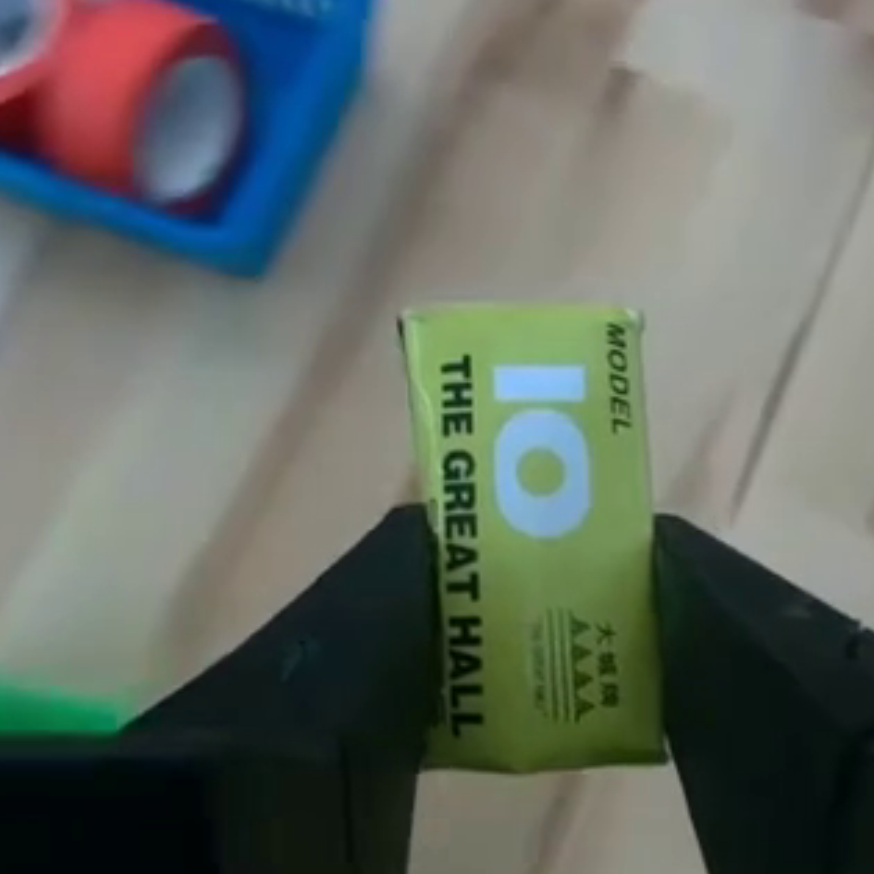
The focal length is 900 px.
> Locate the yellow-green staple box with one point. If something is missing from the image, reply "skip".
<531, 539>
